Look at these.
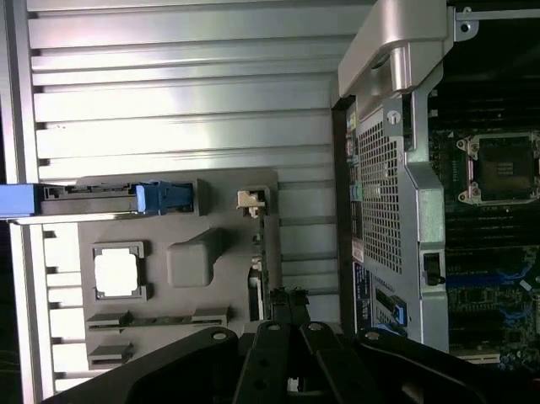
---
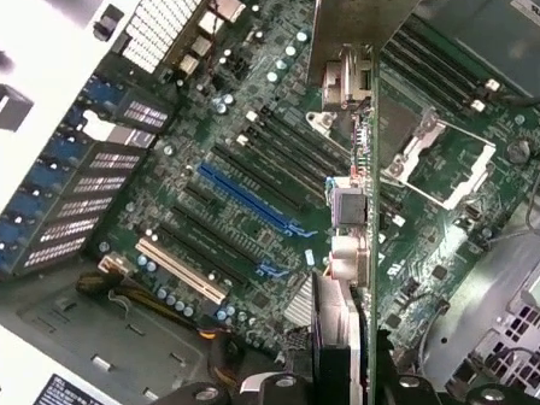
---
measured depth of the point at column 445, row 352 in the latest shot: 41.8 cm
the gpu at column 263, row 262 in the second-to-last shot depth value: 29.1 cm
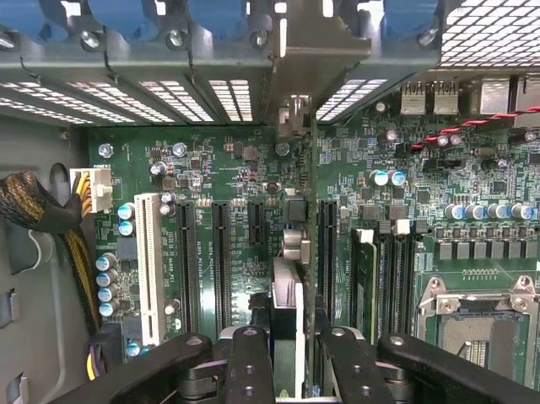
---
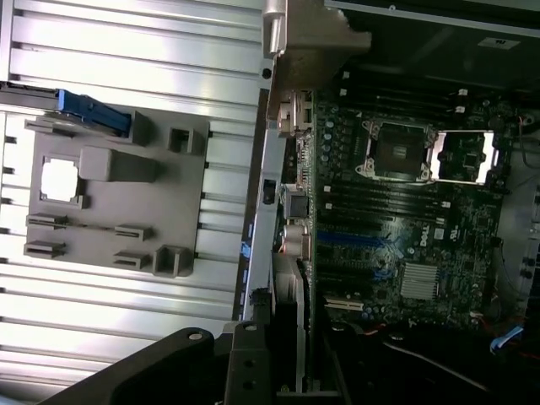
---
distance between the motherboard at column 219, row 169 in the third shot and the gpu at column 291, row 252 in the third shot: 7.7 cm
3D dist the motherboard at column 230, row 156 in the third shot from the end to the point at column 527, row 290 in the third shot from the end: 25.2 cm
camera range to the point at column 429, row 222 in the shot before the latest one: 19.6 cm
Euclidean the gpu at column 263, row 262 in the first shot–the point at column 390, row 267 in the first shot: 10.6 cm
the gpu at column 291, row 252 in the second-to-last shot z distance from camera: 13.7 cm
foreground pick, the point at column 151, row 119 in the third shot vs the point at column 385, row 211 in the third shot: The point at column 151, row 119 in the third shot
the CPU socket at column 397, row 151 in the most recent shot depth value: 40.9 cm
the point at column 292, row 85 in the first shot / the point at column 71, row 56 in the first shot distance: 24.4 cm
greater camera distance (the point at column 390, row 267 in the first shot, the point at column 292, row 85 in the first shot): The point at column 292, row 85 in the first shot
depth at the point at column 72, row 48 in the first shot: 36.1 cm
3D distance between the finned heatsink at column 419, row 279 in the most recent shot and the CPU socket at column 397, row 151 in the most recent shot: 16.3 cm
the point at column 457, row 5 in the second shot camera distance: 33.5 cm
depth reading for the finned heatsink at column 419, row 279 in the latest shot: 41.8 cm
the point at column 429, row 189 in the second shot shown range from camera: 39.7 cm
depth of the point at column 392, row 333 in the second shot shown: 40.7 cm
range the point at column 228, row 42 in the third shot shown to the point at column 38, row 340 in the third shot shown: 16.1 cm
